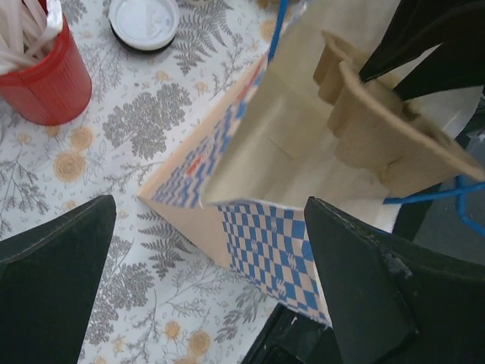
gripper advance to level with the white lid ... 0.372m.
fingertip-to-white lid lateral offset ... Left by 0.096m.
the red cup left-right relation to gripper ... Left.
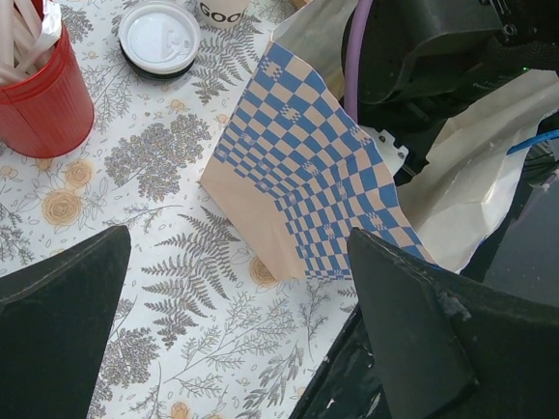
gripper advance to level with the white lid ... 0.353m.
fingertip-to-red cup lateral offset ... Left by 0.177m.
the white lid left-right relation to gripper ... Left.
